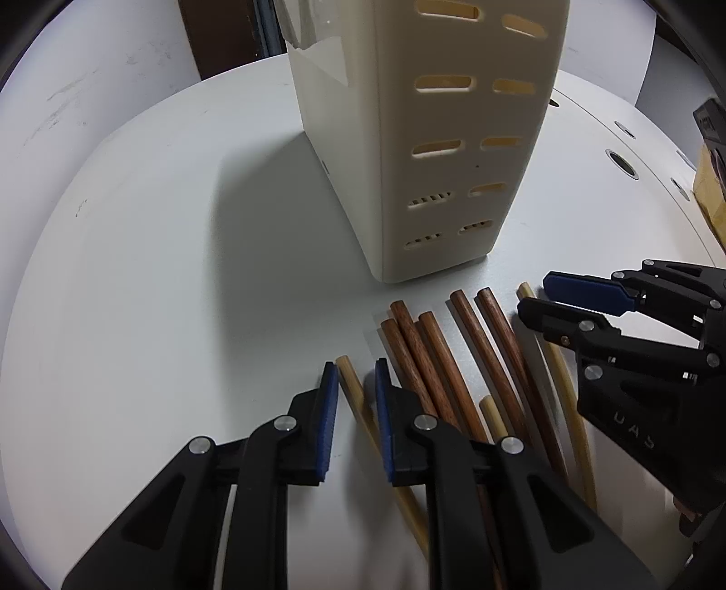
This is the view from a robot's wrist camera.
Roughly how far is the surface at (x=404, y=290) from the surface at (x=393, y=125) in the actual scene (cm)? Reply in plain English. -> The 3D distance between the surface at (x=404, y=290) and the surface at (x=393, y=125) comes to 9.3 centimetres.
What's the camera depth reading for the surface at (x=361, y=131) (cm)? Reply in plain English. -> The camera is separated from the surface at (x=361, y=131) by 7.5 centimetres.
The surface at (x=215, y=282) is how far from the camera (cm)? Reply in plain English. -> The distance from the camera to the surface at (x=215, y=282) is 15.9 centimetres.
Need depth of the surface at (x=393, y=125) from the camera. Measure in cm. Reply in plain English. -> The camera is separated from the surface at (x=393, y=125) by 6.8 centimetres.
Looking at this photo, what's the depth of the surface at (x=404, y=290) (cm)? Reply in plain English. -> Along the camera's viewing axis, the surface at (x=404, y=290) is 14.9 centimetres out.
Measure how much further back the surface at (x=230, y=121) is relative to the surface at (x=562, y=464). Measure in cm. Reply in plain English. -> Behind the surface at (x=562, y=464), at a greater camera distance, sits the surface at (x=230, y=121), by 18.6 centimetres.
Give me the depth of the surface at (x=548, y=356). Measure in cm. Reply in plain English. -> The surface at (x=548, y=356) sits 12.1 centimetres from the camera.
